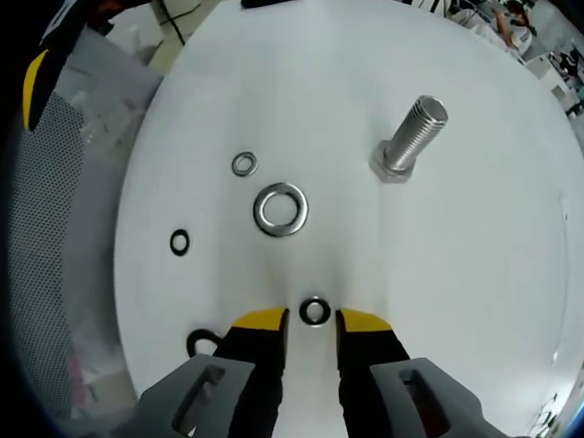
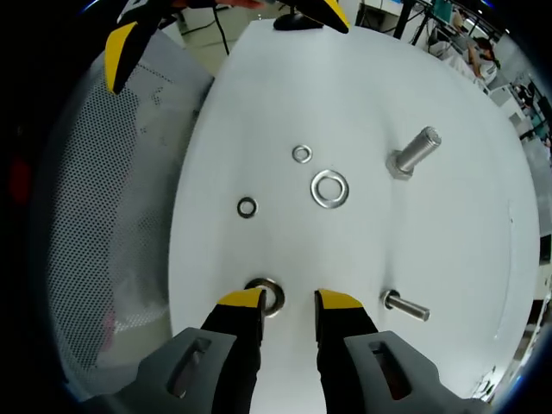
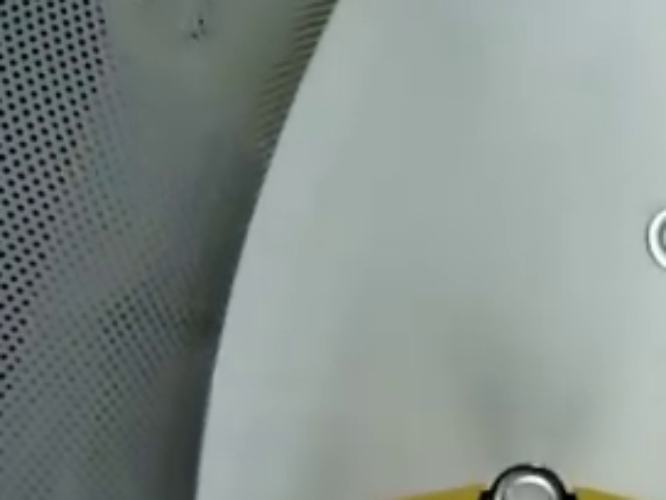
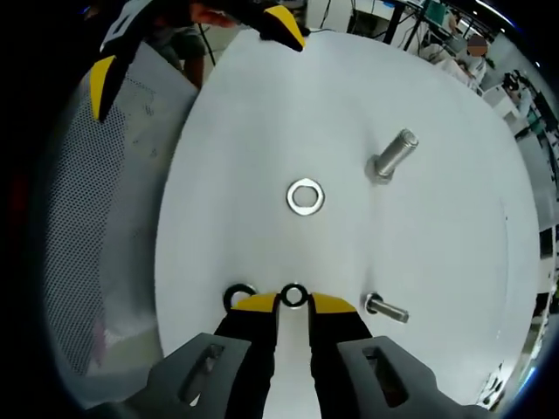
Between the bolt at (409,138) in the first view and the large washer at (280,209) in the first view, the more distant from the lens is the large washer.
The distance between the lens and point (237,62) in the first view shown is 17.8 cm.
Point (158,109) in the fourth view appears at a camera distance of 16.5 cm.
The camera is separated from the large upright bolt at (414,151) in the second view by 12.4 cm.
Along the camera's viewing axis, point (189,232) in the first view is 13.9 cm out.
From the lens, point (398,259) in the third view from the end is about 14.6 cm away.
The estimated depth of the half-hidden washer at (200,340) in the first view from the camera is 12.2 cm.
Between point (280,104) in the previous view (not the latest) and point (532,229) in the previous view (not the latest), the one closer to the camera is point (532,229) in the previous view (not the latest).
